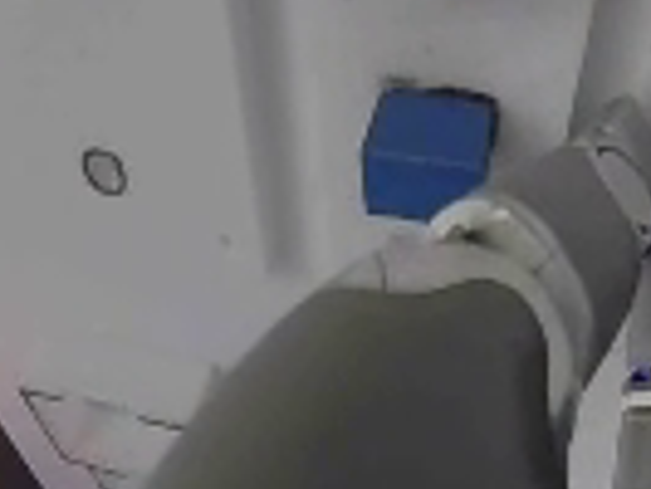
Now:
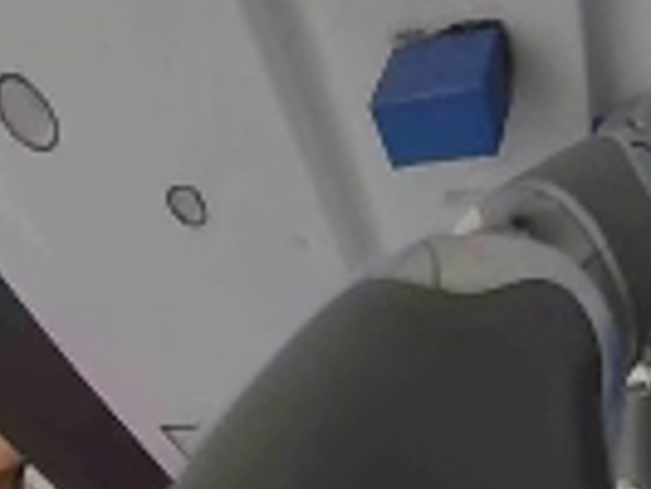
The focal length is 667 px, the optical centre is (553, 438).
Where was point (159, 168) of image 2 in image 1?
[81, 125]
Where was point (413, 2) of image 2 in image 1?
[412, 53]
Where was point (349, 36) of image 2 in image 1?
[337, 62]
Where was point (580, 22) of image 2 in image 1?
[567, 123]
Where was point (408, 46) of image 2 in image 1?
[397, 93]
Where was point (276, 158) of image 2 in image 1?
[218, 155]
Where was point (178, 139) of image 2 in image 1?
[113, 105]
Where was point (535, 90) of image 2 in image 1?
[507, 170]
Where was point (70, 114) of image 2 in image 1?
out of view
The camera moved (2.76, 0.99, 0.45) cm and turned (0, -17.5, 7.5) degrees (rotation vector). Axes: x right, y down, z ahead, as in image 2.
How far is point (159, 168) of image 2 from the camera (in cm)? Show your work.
In image 1: (81, 125)
Lens distortion: too large to triangulate
Estimated depth: about 14.5 cm
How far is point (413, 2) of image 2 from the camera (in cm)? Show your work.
In image 1: (412, 53)
Lens distortion: too large to triangulate
Estimated depth: about 11.0 cm
